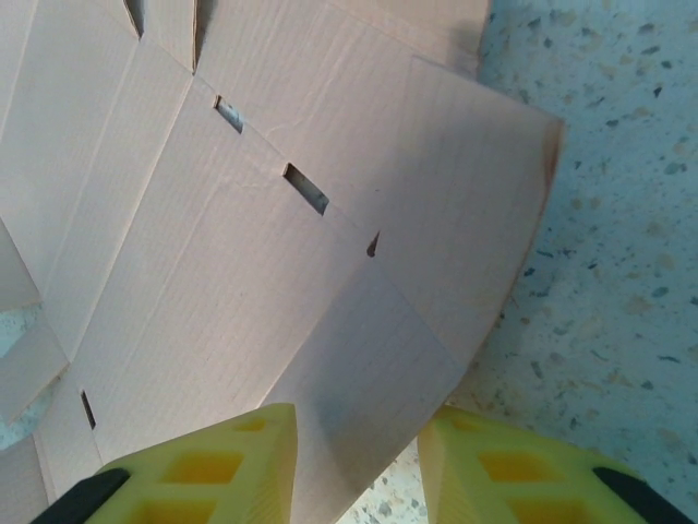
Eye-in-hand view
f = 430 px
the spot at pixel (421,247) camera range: 95 millimetres
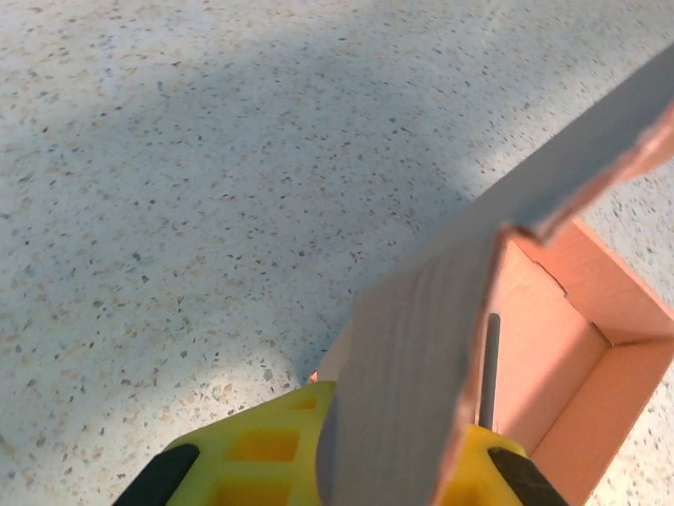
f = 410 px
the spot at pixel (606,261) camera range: 203 millimetres
